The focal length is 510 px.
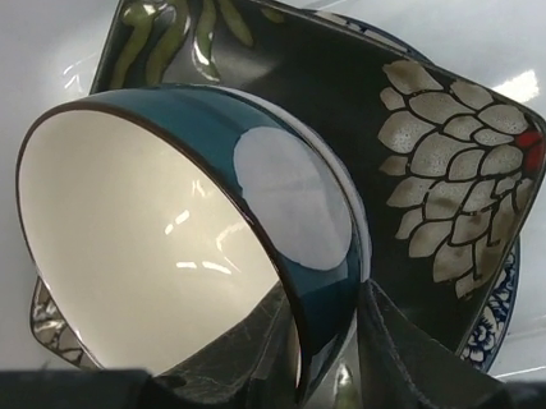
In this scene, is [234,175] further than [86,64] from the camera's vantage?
No

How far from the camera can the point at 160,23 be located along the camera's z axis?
230 millimetres

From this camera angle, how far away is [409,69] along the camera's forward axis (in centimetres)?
19.5

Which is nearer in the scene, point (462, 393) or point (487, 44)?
point (462, 393)

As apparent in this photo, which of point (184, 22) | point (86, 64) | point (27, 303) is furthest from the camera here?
point (86, 64)

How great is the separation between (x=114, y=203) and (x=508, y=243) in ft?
0.470

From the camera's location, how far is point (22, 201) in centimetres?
16.2

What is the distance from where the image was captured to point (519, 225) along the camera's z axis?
7.15 inches

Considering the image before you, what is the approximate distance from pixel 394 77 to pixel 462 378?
0.152 m

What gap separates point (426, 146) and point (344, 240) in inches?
3.52

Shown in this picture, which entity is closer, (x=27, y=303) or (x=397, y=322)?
(x=397, y=322)

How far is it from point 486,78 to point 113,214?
189 millimetres

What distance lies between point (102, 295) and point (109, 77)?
107mm

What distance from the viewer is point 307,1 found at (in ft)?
0.872

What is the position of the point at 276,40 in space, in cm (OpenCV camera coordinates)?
(0.2, -6.9, 21.7)

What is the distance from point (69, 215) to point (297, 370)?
0.091 metres

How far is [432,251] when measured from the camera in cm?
20.9

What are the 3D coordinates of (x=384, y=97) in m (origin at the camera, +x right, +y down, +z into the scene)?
(0.046, -0.044, 0.208)

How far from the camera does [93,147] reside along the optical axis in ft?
0.505

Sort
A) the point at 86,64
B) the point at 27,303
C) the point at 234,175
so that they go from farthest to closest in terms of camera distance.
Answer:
the point at 86,64
the point at 27,303
the point at 234,175

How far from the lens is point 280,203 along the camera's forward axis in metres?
0.121

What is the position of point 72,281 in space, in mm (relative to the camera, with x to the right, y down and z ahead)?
(-67, 26, 176)

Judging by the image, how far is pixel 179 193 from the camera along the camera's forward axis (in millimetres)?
173
